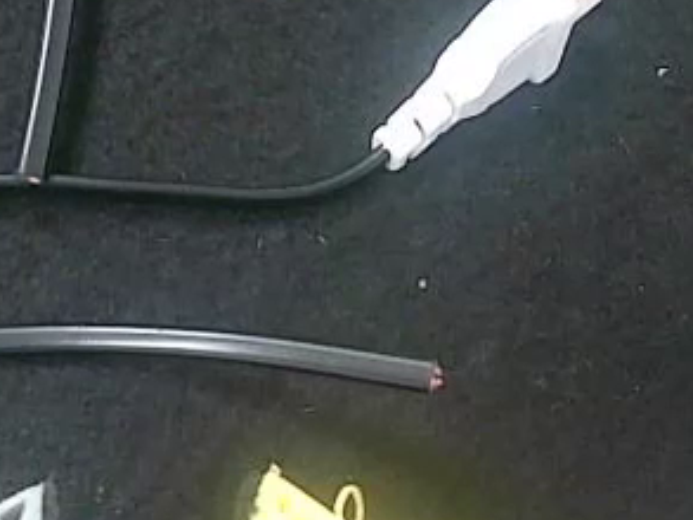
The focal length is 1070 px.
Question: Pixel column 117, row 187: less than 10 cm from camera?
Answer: No.

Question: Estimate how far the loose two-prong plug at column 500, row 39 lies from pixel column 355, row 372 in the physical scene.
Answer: About 6.7 cm.

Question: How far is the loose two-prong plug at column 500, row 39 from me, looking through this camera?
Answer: About 20.2 cm.

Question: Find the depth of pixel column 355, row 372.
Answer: About 17.7 cm.

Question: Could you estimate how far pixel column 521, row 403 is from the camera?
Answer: About 19.1 cm.

